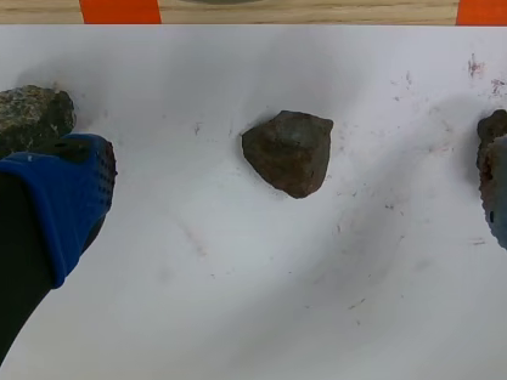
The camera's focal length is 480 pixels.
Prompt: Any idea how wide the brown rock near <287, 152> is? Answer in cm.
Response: 2.5 centimetres

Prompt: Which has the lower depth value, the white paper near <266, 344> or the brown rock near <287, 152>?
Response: The brown rock

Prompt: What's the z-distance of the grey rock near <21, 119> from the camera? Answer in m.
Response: 0.118 metres

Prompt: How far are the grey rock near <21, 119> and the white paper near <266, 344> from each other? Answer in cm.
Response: 11.8 centimetres

